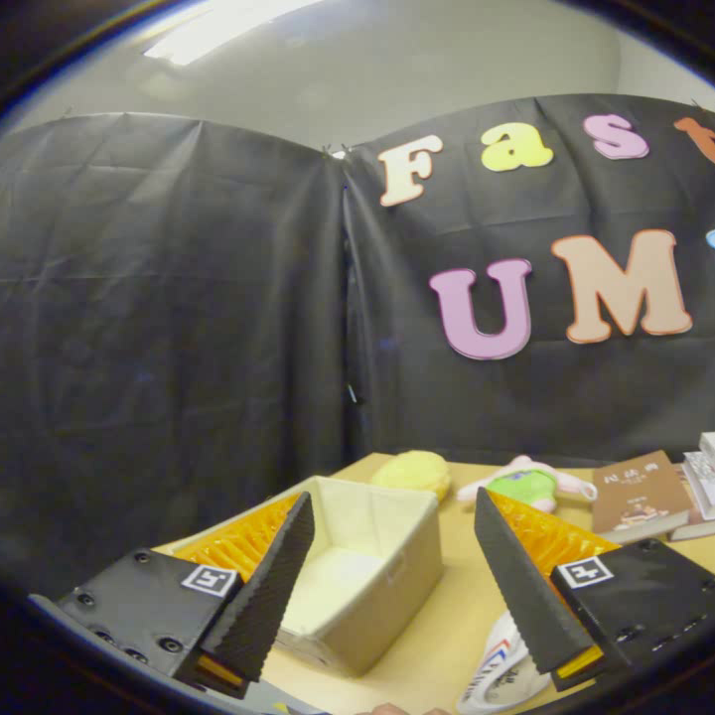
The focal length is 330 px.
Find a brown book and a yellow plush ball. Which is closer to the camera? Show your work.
Brown book: at (642, 504), depth ≈ 36.9 cm
Yellow plush ball: at (416, 470), depth ≈ 61.3 cm
Compare the depths: 36.9 < 61.3
Answer: brown book
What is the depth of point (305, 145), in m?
1.15
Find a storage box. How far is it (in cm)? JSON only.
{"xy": [381, 577], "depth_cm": 22.9}
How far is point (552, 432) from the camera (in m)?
0.88
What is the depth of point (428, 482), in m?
0.59
